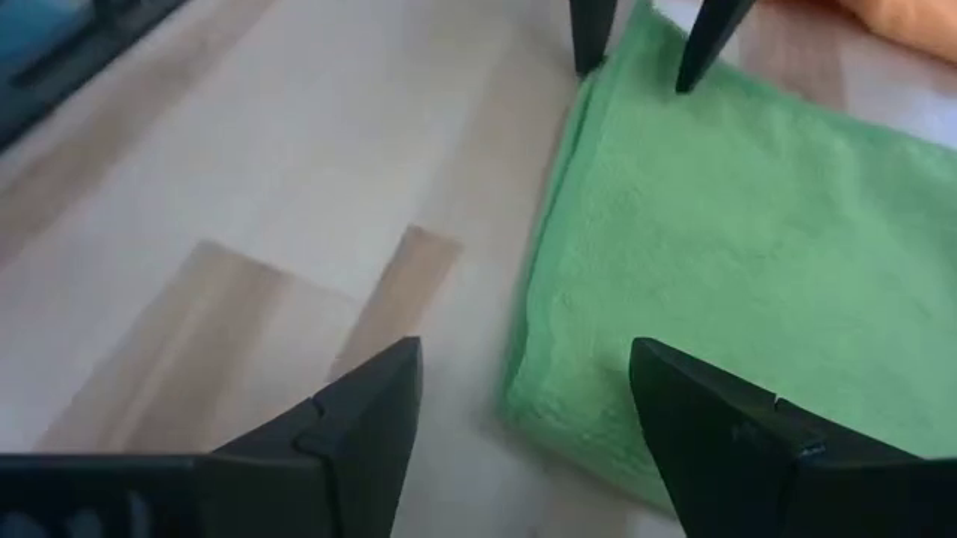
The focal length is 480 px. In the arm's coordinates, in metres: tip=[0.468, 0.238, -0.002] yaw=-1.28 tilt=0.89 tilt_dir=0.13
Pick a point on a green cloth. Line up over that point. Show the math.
Green cloth: at (749, 226)
Going straight down, the gripper lands at: (515, 367)
Offset right in the image ≈ 0.079 m
Offset up in the image ≈ 0.051 m
Image right, in the arm's axes = (cos(yaw), sin(yaw)) = (cos(-1.28), sin(-1.28)) = (0.287, -0.958)
Image up, in the arm's axes = (-sin(yaw), cos(yaw)) = (0.958, 0.287)
Move = offset right × image right + offset up × image up = 0.079 × (0.287, -0.958) + 0.051 × (0.958, 0.287) = (0.072, -0.061) m
Goal = tip + move = (0.468, 0.238) + (0.072, -0.061) = (0.540, 0.177) m
Distance to move = √(0.072² + (-0.061)²) = 0.094 m
Lined up already (within 0.02 m)? 0.094 ≥ 0.02, so no
